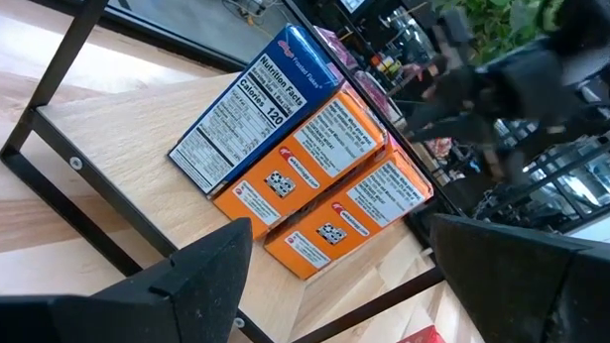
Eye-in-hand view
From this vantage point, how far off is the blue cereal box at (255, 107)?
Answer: 18.6 cm
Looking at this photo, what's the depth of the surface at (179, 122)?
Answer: 25.0 cm
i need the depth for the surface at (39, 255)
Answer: 17.4 cm
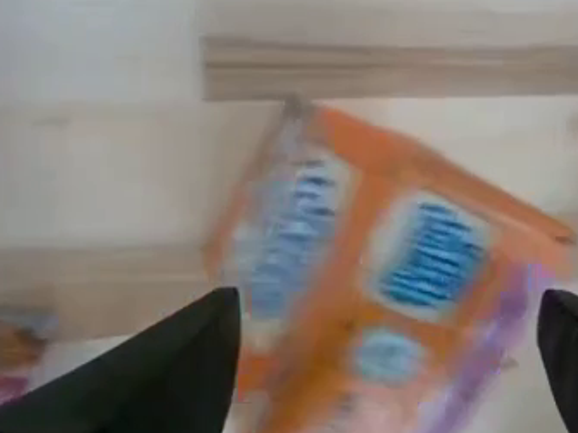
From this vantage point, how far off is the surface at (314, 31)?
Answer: 20.0 cm
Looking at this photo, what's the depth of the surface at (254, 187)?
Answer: 21.2 cm
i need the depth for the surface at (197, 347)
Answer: 8.3 cm
